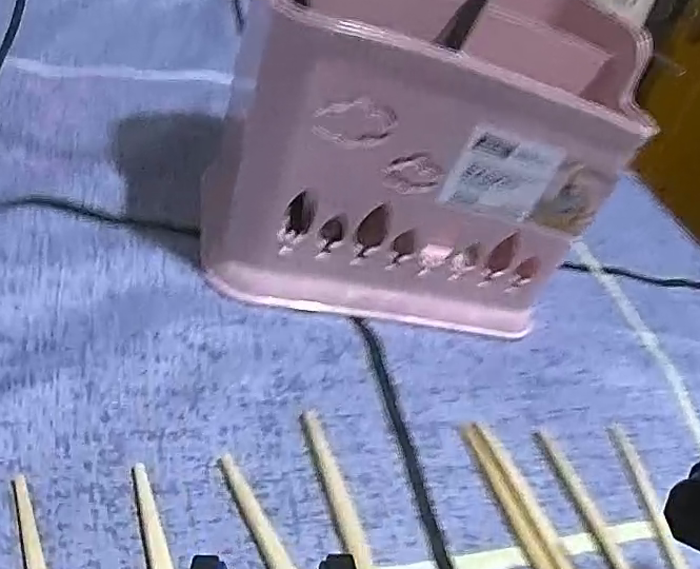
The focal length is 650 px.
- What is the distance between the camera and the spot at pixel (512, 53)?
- The depth is 9.4 inches.
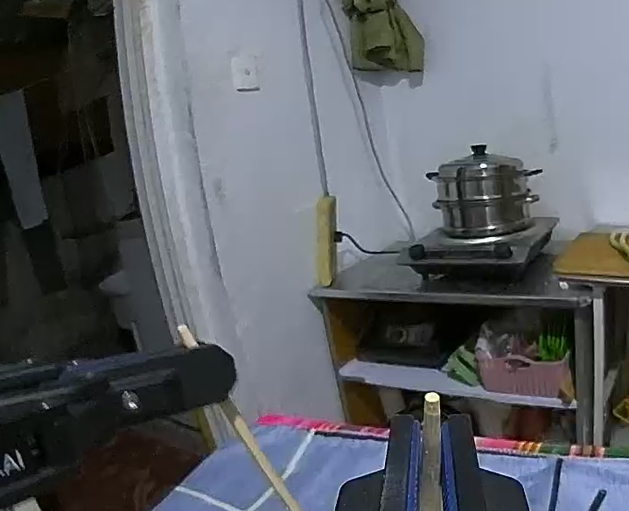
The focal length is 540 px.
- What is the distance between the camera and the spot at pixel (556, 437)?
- The depth is 51.2 inches.
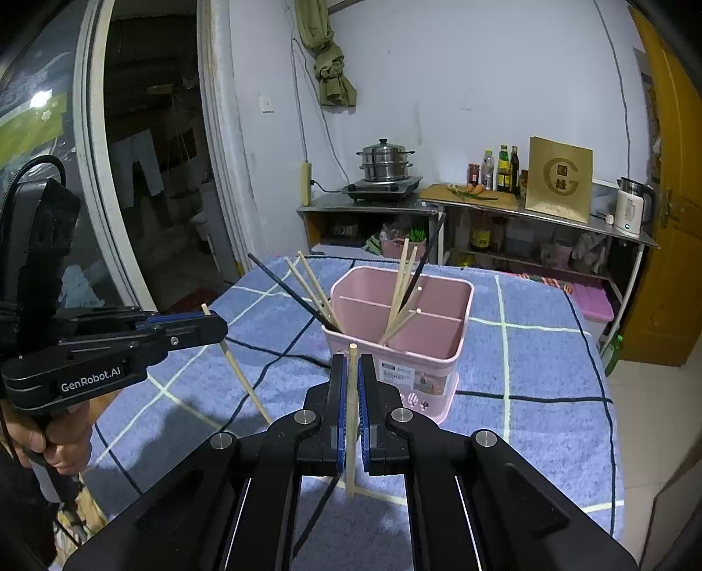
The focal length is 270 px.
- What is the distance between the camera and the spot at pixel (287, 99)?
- The depth is 43.9 inches.
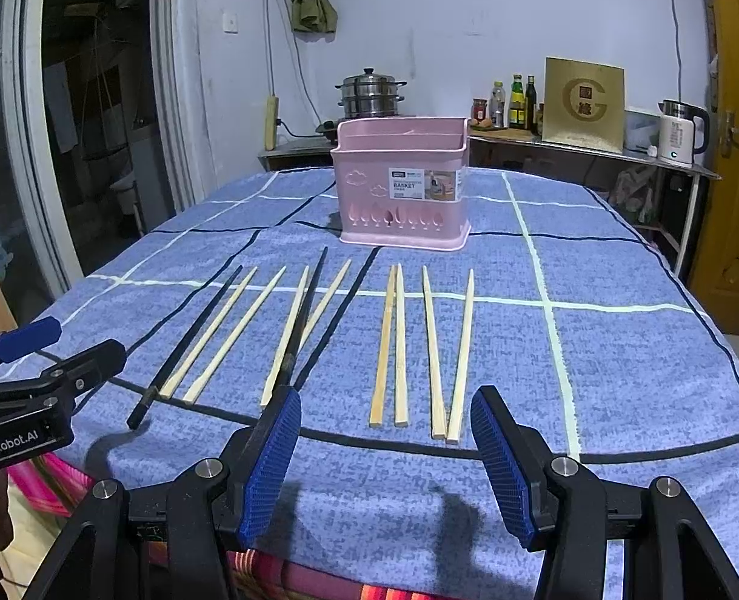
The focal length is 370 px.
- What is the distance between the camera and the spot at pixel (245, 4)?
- The depth is 44.1 inches.
